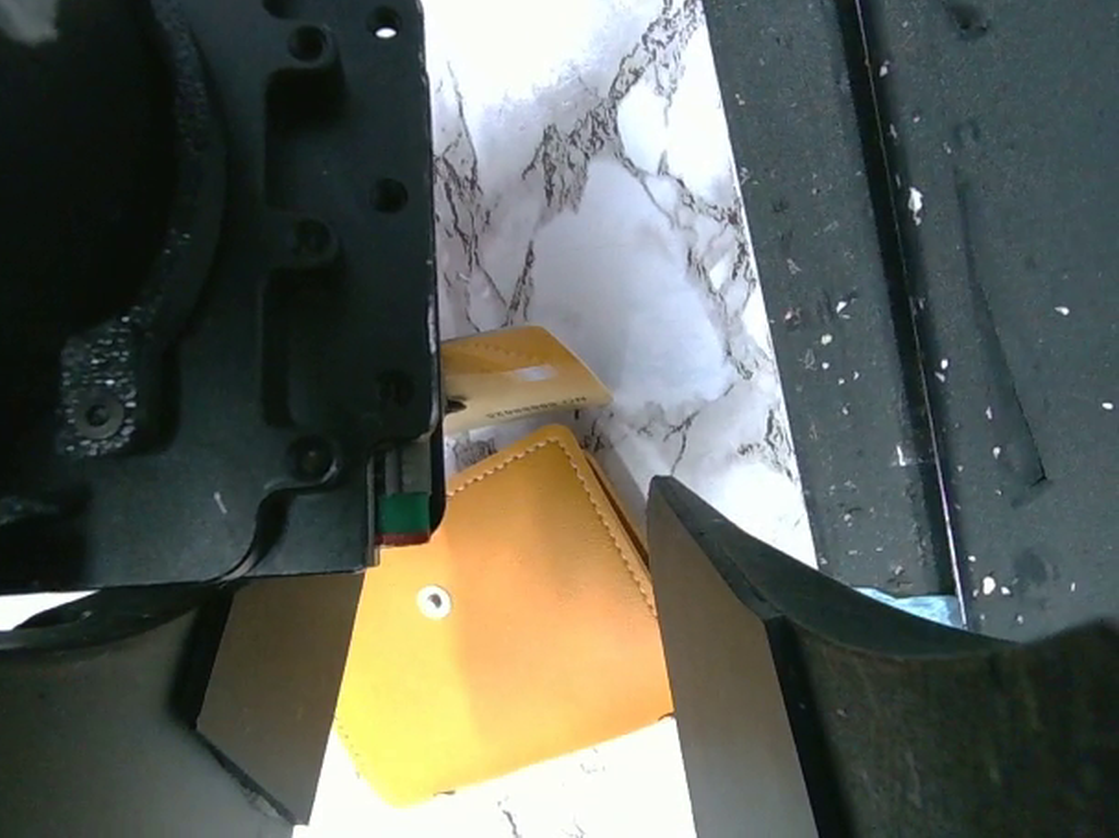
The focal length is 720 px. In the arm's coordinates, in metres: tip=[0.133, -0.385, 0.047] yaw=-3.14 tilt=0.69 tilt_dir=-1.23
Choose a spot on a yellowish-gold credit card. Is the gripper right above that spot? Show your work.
Yellowish-gold credit card: pixel (511, 372)
Going straight down, the gripper lands at: (536, 459)
Offset right in the image ≈ 0.002 m
Offset up in the image ≈ 0.026 m
Image right, in the arm's axes = (cos(yaw), sin(yaw)) = (cos(-3.14), sin(-3.14)) = (-1.000, -0.002)
Image up, in the arm's axes = (-sin(yaw), cos(yaw)) = (0.002, -1.000)
Move = offset right × image right + offset up × image up = 0.002 × (-1.000, -0.002) + 0.026 × (0.002, -1.000) = (-0.002, -0.026) m
New position = tip + move = (0.133, -0.385) + (-0.002, -0.026) = (0.131, -0.411) m
Length of the move = √((-0.002)² + (-0.026)²) = 0.026 m
Lined up (within 0.02 m)? 0.026 ≥ 0.02, so no
